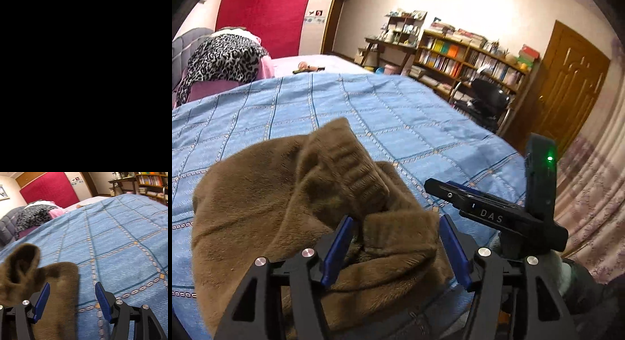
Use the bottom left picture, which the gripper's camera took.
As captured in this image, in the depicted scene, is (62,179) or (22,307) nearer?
(22,307)

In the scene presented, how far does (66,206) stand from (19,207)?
1736 mm

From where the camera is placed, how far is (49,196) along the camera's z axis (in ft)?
9.223

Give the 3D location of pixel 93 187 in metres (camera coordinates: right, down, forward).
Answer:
(0.740, -4.263, 4.784)

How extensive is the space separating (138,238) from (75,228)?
1.059ft

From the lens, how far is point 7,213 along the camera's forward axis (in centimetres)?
134.8

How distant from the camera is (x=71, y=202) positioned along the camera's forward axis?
120.03 inches

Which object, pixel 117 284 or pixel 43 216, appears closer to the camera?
pixel 117 284

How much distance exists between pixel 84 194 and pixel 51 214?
2973 millimetres

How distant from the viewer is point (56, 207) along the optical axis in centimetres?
138.3

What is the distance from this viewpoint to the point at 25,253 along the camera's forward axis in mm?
182

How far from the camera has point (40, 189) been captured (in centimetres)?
256.8

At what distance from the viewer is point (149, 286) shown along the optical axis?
134 millimetres

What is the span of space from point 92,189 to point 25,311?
6370 millimetres

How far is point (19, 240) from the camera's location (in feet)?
2.280

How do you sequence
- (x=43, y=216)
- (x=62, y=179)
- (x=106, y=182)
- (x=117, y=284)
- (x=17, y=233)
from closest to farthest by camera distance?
(x=117, y=284)
(x=43, y=216)
(x=17, y=233)
(x=62, y=179)
(x=106, y=182)

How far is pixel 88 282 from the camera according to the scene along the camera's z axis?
0.637 feet

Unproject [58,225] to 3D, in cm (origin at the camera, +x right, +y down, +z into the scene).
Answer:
(-16.5, -20.6, 59.7)

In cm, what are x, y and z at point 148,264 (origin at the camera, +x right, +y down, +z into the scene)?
(13.5, 1.5, 16.4)

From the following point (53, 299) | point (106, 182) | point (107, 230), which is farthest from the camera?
point (106, 182)

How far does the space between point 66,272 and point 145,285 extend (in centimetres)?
15.7

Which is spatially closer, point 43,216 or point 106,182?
point 43,216

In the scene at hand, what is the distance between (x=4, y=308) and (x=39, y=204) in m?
1.765
